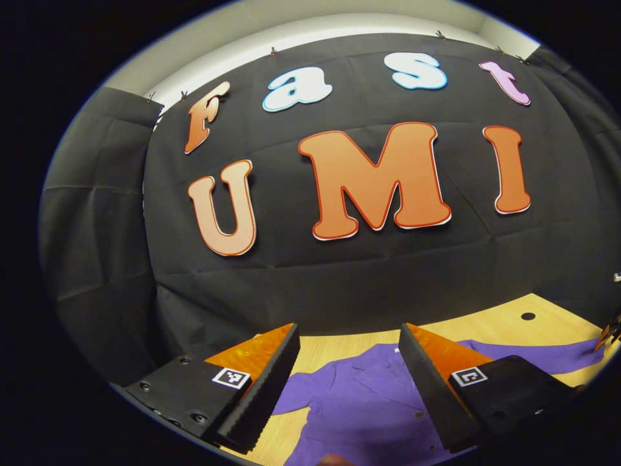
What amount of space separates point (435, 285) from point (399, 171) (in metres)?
0.394

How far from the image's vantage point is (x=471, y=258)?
45.1 centimetres

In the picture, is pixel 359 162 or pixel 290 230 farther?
pixel 290 230

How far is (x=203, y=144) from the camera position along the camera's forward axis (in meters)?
0.660

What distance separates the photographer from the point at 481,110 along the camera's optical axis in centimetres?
35.2

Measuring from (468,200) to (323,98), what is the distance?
0.545 metres

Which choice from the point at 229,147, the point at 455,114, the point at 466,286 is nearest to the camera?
the point at 455,114

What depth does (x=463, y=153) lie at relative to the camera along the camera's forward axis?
40.6cm

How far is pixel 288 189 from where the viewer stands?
0.574 meters

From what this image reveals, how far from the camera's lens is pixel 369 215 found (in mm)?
514

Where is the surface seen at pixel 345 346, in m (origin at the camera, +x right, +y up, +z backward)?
(0.103, -0.432, -0.590)

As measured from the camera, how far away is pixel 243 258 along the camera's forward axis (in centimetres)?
66.5

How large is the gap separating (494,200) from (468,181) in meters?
0.109

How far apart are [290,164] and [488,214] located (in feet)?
1.935

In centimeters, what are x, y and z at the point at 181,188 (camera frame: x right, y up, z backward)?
(-52.8, 20.1, -70.0)

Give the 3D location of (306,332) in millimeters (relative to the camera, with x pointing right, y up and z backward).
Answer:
(-29, -417, -692)

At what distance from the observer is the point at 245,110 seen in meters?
0.604

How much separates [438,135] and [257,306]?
0.849 meters

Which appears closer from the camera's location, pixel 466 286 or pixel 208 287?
pixel 466 286

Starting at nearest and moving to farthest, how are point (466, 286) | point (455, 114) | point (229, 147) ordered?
1. point (455, 114)
2. point (466, 286)
3. point (229, 147)

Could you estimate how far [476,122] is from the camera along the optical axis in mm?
370

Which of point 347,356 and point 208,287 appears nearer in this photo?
point 347,356

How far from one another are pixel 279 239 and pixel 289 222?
0.215 feet
